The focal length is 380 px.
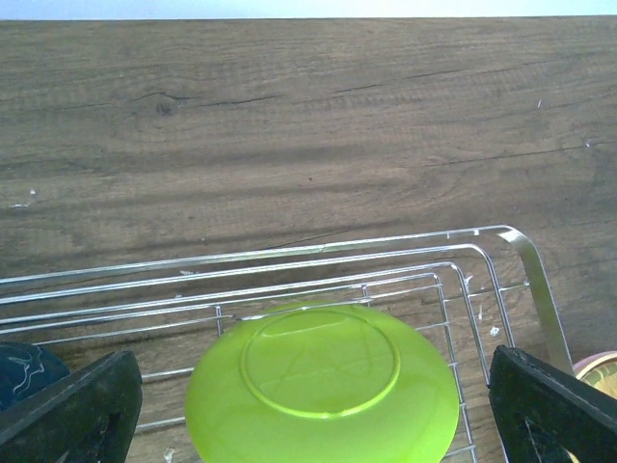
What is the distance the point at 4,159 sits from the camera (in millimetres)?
285

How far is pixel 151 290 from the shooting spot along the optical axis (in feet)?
0.924

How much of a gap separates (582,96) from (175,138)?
1.435ft

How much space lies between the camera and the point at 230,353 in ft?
0.697

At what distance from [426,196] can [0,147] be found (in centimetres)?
35.2

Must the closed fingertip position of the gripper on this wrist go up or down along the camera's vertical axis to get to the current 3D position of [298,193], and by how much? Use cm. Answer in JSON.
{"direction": "up", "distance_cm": 7.0}

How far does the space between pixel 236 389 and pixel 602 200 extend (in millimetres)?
408

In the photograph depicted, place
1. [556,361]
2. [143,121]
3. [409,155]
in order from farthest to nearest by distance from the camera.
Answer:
[409,155], [143,121], [556,361]

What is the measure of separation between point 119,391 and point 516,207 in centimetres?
37.5

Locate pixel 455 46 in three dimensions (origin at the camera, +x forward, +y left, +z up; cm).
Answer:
(40.2, -15.4, 20.2)

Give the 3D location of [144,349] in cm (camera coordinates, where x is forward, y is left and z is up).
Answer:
(27.0, 12.1, -8.3)

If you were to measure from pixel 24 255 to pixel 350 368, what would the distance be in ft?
0.807

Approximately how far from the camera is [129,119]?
12.28 inches

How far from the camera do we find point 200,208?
30.4 centimetres

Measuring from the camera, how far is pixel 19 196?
0.919 feet

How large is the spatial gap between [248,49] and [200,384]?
294 mm

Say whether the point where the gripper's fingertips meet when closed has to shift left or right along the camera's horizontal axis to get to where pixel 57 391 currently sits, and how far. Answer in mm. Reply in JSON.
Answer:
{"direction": "left", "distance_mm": 48}

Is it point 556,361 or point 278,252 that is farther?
point 278,252

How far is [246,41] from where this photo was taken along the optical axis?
1.158ft

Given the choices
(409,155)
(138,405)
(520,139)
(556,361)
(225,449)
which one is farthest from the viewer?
(520,139)

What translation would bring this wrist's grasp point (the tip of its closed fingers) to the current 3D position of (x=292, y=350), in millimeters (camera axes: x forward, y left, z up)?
(118, 12, -31)

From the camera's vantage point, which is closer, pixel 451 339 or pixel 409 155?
pixel 451 339

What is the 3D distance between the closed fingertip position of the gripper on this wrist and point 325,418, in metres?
0.093

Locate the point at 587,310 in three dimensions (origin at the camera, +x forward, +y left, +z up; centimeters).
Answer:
(35.0, -25.8, -7.1)

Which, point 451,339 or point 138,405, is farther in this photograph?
point 451,339

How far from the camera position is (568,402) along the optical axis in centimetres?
6.6

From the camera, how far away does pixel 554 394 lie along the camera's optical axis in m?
0.069
